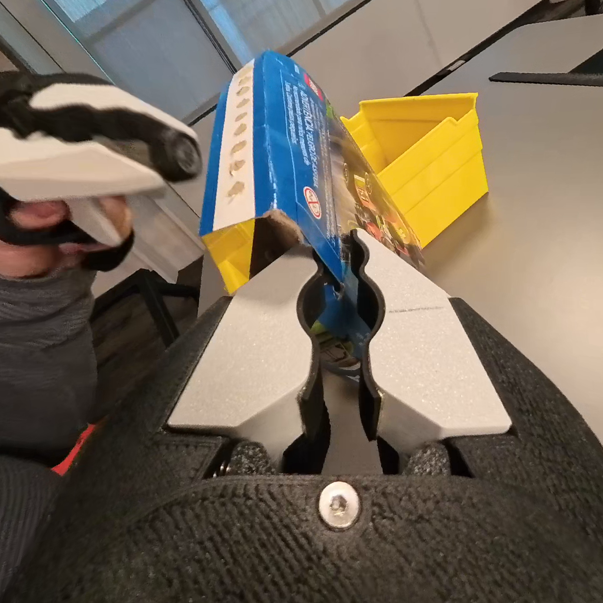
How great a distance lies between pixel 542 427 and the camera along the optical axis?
2.45 inches

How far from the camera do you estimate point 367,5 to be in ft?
7.361

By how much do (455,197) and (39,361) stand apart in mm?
398

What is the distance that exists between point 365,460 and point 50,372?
28.3 cm

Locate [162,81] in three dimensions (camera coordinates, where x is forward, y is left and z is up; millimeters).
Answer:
(2404, 959, 1546)

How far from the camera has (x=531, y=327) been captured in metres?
0.227

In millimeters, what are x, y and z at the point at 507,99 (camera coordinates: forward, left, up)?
(430, -288, 285)

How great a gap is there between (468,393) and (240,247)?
408mm

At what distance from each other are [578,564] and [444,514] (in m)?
0.017

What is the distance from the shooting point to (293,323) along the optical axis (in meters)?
0.089

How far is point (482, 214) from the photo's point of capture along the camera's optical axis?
0.320m

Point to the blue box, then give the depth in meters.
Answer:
(268,138), 0.117 meters

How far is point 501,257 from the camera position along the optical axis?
0.276 metres

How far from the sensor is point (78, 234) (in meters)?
0.190

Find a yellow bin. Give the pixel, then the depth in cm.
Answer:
(436, 161), 28.7 cm

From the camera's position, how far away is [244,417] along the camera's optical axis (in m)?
0.071
